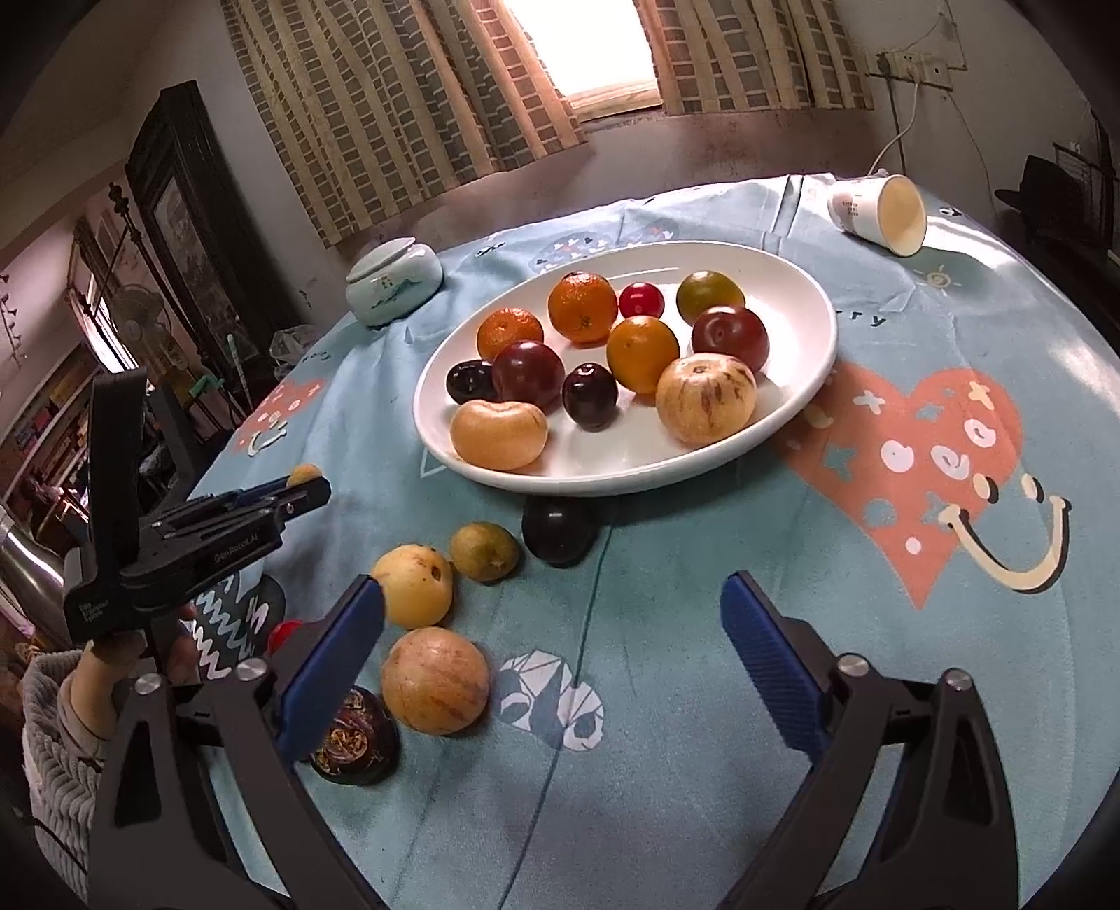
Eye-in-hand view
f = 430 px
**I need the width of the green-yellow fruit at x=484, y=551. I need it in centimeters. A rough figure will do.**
3 cm

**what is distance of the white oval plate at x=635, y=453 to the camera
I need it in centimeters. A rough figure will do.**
20 cm

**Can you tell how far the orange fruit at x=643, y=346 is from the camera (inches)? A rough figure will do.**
8 in

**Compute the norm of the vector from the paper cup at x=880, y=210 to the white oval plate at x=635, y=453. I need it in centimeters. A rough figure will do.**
30 cm

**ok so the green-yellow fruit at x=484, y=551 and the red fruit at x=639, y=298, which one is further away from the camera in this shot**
the red fruit

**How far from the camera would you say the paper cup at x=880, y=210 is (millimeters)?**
227 mm

